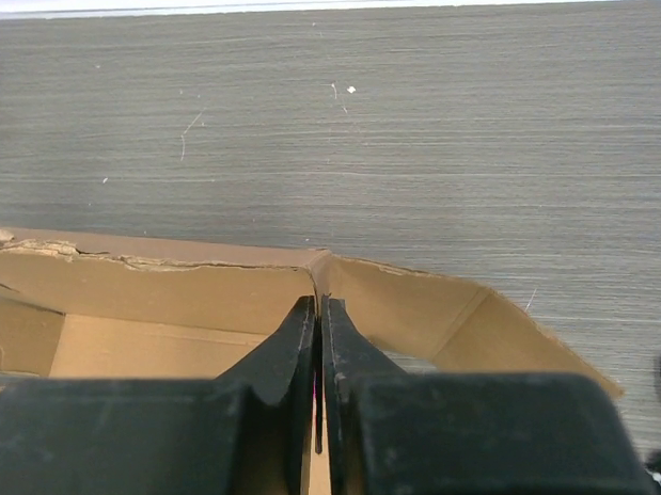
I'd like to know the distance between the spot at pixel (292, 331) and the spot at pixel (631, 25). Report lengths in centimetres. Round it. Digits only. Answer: 50
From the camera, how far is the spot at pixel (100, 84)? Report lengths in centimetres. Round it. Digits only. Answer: 45
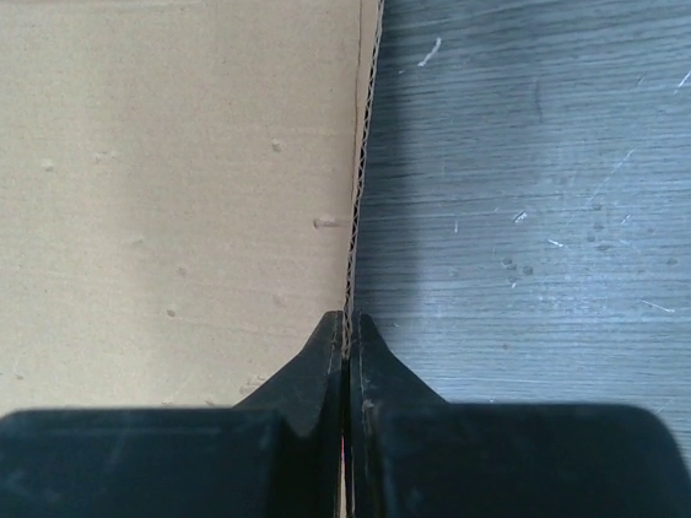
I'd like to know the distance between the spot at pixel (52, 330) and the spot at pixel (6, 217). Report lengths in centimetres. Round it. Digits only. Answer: 6
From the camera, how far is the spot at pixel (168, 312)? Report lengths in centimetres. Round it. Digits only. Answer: 23
